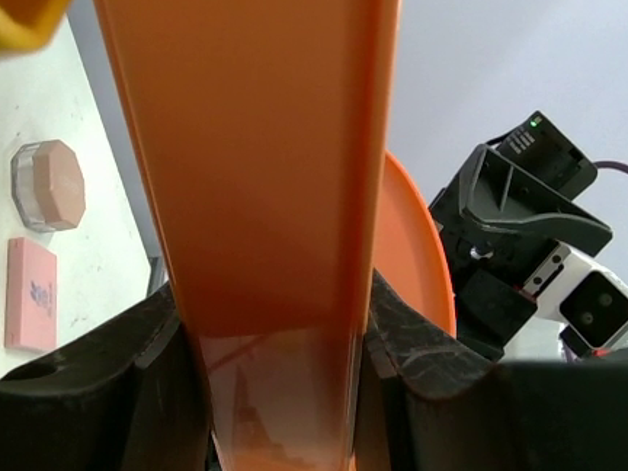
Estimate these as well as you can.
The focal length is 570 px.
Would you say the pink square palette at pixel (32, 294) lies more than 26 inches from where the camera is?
No
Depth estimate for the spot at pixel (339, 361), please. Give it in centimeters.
The range from the camera to the spot at pixel (339, 361) is 10.5 centimeters.
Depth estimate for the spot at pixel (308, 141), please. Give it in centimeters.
The spot at pixel (308, 141) lies at roughly 6.9 centimeters from the camera.
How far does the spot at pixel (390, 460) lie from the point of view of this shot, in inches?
Looking through the camera, the spot at pixel (390, 460) is about 2.7 inches away.
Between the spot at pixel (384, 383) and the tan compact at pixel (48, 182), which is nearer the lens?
Depth-wise, of the tan compact at pixel (48, 182) and the spot at pixel (384, 383), the nearer is the spot at pixel (384, 383).
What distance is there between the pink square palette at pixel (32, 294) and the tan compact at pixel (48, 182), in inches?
The real-world distance between the pink square palette at pixel (32, 294) and the tan compact at pixel (48, 182) is approximately 3.1 inches.
